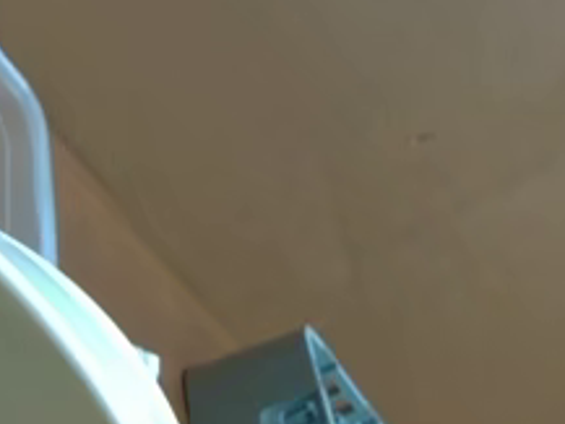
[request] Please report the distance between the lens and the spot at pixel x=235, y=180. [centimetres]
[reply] approximately 71.2 cm
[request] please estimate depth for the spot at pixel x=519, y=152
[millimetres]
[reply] approximately 753 mm
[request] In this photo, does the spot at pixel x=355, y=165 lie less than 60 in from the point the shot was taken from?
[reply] yes
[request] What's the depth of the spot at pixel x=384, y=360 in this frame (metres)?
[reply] approximately 0.907 m
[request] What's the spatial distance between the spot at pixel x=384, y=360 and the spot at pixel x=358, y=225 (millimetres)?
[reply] approximately 205 mm
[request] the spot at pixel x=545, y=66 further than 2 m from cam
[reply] no
